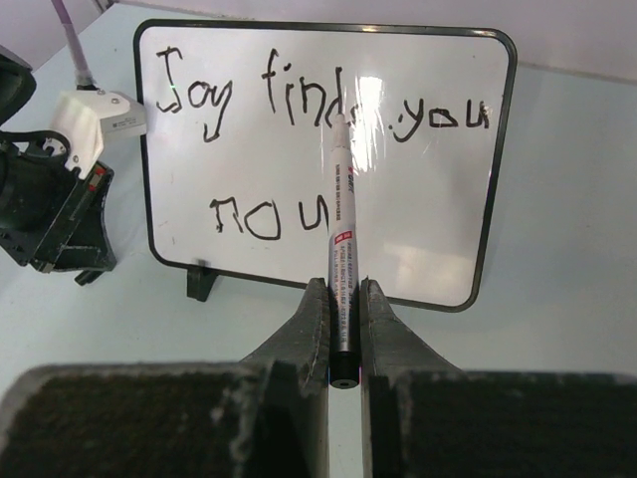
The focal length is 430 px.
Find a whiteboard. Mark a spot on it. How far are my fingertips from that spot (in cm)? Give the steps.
Where the fingertips would meet: at (348, 290), depth ≈ 14.9 cm
Whiteboard: at (248, 84), depth ≈ 33.4 cm
Forward = object depth - fingertip depth = 33.4 - 14.9 = 18.5 cm
Right of the fingertips ≈ -7.9 cm
Down from the fingertips ≈ -14.0 cm
Distance = sqrt(forward^2 + right^2 + down^2) = sqrt(18.5^2 + (-7.9)^2 + (-14.0)^2) = 24.5 cm
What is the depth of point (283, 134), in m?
0.340
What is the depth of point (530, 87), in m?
0.514
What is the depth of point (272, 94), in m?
0.332
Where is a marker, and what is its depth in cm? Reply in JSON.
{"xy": [341, 323], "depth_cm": 10.0}
